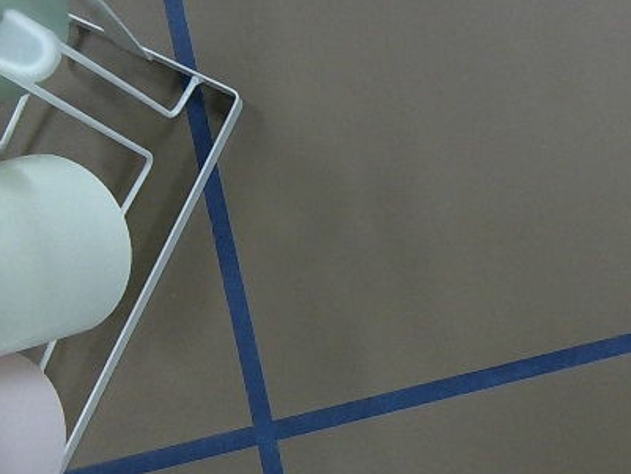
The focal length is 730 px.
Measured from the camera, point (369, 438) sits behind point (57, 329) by 4 inches.
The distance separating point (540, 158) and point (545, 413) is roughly 5 inches.
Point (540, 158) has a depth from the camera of 15 inches.
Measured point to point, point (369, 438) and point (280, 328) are 3 inches apart.
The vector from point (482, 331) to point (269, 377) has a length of 4 inches.
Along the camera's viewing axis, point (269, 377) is 15 inches out.
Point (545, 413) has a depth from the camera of 15 inches.
